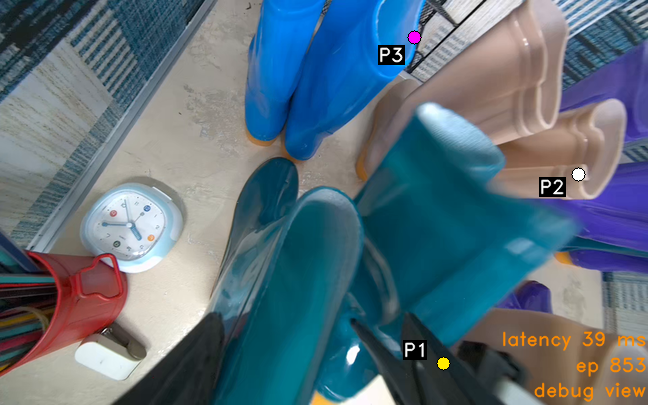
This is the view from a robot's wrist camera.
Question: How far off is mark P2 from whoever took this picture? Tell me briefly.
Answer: I'd estimate 195 millimetres.

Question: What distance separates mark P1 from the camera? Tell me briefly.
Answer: Its depth is about 71 millimetres.

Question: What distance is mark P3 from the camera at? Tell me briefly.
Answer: The camera is 157 millimetres from mark P3.

